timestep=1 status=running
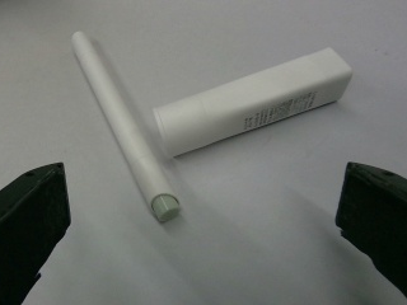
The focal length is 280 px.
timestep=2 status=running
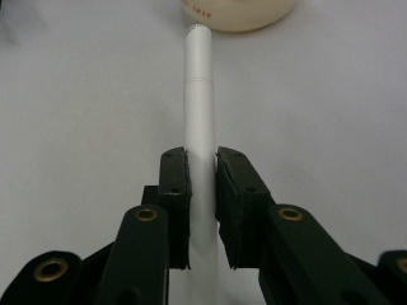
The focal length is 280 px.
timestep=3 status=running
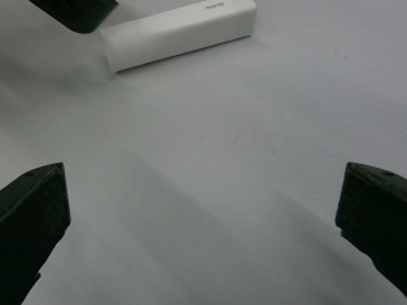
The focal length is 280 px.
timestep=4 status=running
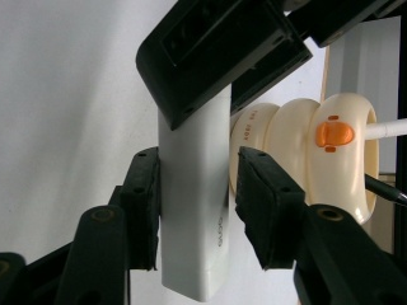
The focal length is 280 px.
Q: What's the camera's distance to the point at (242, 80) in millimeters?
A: 81
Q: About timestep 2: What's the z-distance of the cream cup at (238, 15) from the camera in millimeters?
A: 209
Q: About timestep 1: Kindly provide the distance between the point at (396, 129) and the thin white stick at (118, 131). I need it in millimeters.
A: 128
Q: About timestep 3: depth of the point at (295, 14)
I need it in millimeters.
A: 181
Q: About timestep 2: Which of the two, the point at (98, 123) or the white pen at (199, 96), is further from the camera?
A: point at (98, 123)
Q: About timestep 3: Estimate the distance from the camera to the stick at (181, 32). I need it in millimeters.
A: 154
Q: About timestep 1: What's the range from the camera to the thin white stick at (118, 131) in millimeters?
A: 137
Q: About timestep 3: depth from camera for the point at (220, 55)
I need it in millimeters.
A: 166
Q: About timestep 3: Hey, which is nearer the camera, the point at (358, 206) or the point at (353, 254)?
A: point at (358, 206)
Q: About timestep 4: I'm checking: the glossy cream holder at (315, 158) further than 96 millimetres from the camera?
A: Yep.
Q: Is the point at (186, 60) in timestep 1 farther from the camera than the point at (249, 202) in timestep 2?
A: Yep.
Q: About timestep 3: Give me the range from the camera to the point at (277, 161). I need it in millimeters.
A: 131
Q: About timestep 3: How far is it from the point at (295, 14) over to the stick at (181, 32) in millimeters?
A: 78
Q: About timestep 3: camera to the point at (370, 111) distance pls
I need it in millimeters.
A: 144
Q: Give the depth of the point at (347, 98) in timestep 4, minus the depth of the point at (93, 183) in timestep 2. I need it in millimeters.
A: 33
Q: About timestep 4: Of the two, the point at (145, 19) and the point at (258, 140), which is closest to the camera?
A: point at (145, 19)
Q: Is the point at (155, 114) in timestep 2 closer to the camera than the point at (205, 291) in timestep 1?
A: Nope.
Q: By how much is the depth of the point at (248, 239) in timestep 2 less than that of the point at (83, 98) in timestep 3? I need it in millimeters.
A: 78
